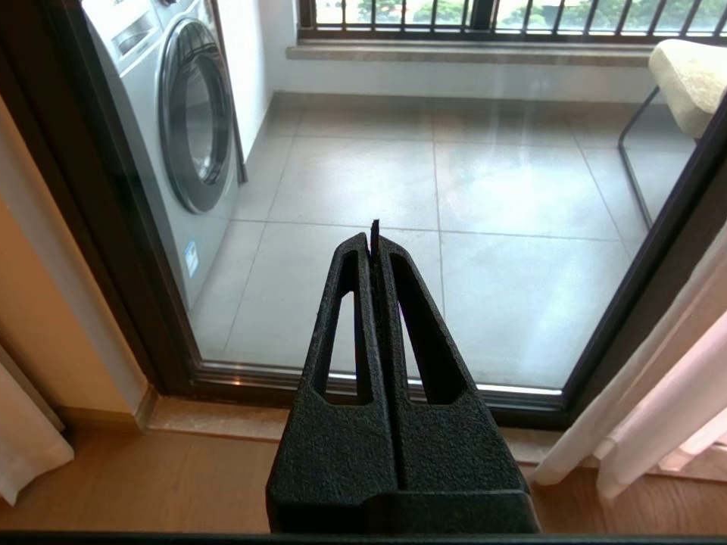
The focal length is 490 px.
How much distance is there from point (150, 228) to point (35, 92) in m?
0.287

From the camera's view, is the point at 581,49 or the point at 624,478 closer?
the point at 581,49

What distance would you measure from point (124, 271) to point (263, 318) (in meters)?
0.311

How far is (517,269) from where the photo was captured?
913 millimetres

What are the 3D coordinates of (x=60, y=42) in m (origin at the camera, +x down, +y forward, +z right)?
(-0.294, 0.607, -0.386)

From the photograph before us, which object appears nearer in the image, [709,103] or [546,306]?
[709,103]

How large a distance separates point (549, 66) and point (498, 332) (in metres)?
0.529

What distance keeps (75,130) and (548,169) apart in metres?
0.703

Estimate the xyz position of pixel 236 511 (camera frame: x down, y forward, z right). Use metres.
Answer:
(0.521, 1.047, -0.276)

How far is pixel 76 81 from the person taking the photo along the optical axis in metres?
0.648

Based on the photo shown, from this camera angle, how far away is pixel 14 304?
842 millimetres

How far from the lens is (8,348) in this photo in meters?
0.945

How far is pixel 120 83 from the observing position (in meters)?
0.706

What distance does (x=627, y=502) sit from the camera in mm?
1076

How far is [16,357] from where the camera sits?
967mm

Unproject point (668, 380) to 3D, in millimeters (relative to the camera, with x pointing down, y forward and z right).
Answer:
(183, 862, 511)

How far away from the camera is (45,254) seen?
0.772 m

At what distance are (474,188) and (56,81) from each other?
612mm

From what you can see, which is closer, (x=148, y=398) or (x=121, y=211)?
(x=121, y=211)

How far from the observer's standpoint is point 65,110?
669 mm

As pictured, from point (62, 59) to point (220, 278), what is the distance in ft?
1.779
